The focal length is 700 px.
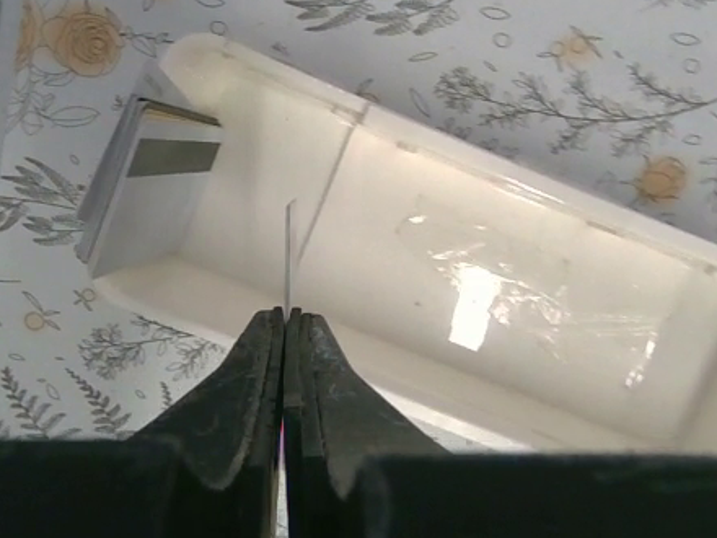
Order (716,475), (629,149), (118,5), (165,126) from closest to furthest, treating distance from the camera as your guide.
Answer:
(716,475) → (165,126) → (118,5) → (629,149)

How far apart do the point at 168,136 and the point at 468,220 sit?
0.134 meters

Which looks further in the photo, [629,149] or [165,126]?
[629,149]

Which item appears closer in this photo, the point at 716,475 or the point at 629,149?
the point at 716,475

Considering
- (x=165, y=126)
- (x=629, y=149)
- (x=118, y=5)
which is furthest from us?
(x=629, y=149)

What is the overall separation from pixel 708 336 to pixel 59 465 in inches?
12.95

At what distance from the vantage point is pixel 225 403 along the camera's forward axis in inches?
3.61

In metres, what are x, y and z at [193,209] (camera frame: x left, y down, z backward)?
(0.070, -0.025, -0.290)

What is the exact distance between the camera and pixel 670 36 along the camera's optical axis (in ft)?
0.968

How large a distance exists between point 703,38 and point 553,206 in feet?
0.305

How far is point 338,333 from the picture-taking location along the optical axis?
30.7 cm

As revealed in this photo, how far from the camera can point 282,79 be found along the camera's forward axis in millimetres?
281

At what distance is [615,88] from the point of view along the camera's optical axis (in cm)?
29.8

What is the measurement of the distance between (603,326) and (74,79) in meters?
0.249

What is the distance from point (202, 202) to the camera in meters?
0.295

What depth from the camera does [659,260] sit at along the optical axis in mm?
307

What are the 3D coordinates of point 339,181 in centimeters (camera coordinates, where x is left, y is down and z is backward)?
(0.8, -3.7, -29.5)

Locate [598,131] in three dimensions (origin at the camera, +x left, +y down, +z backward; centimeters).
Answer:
(-10.0, -5.8, -30.0)

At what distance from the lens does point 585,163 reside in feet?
0.992

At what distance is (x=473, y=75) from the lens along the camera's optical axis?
29.2 centimetres

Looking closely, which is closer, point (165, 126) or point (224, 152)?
point (165, 126)

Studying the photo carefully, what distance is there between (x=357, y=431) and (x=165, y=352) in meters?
0.239

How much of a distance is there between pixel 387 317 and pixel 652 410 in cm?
12.5
